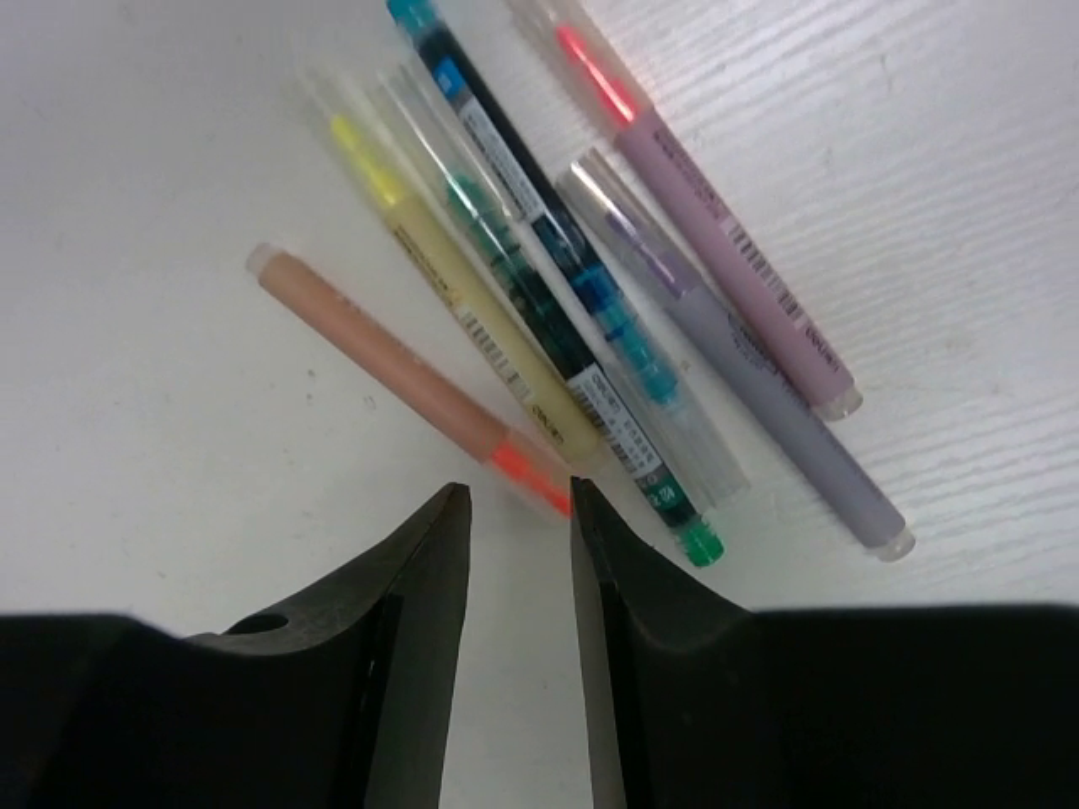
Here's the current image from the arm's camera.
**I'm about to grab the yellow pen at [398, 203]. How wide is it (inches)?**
0.4 inches

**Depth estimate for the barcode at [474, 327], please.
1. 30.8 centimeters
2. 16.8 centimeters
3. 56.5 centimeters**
2

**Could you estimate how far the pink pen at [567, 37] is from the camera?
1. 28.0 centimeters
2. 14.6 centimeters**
2

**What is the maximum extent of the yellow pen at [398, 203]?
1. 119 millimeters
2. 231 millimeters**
1

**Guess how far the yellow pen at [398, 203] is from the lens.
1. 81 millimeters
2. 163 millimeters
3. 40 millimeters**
2

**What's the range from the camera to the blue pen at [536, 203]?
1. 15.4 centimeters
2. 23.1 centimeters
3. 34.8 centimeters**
1

